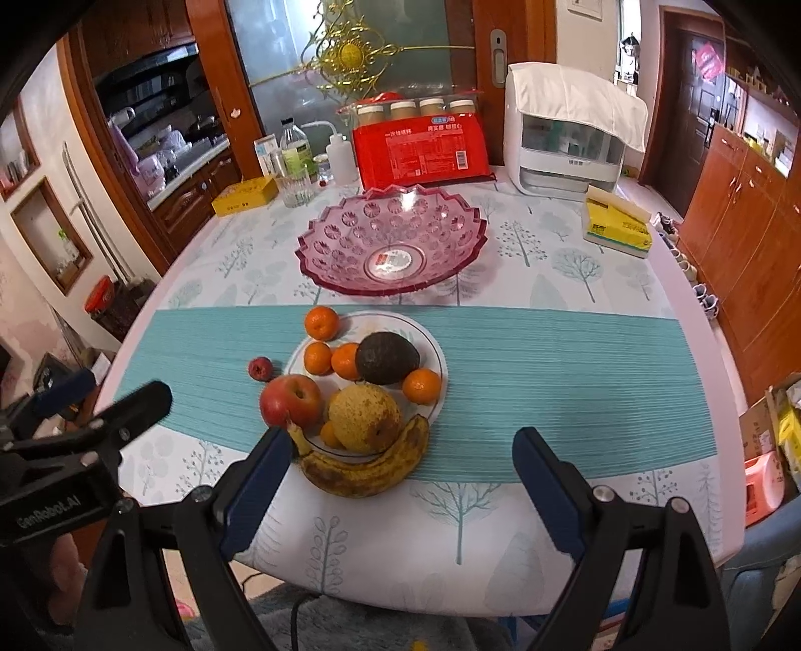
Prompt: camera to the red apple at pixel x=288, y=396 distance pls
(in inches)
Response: approximately 11.4 in

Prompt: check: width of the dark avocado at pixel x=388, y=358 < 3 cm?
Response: nope

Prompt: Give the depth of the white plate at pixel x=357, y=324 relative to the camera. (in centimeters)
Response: approximately 40.7 cm

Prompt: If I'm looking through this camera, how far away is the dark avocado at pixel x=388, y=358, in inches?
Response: approximately 11.8 in

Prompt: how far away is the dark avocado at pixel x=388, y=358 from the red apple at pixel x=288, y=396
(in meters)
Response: approximately 0.109 m

